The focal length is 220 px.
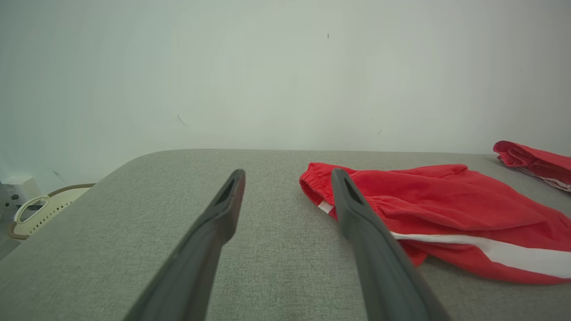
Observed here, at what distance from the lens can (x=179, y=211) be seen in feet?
0.895

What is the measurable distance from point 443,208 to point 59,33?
2.839 ft

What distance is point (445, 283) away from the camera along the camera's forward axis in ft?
0.640

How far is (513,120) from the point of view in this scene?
23.89 inches

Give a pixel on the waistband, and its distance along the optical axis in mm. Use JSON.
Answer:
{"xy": [312, 182], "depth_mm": 258}

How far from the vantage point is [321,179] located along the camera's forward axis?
0.862 ft

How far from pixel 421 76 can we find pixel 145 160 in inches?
27.19

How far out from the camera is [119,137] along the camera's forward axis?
602 millimetres

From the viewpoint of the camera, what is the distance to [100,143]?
60.6 cm

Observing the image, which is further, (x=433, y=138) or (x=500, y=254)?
(x=433, y=138)

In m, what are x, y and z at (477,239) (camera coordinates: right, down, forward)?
(0.187, 0.069, 0.202)

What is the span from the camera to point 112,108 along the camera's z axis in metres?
0.571

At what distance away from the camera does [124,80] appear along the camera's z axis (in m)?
0.547

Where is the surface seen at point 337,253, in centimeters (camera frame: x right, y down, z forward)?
(5.4, 8.7, 22.1)

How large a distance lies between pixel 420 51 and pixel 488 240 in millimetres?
511

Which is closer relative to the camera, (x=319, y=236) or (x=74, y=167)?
(x=319, y=236)

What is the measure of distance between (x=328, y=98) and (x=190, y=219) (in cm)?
46.6

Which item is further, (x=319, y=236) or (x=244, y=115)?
(x=244, y=115)
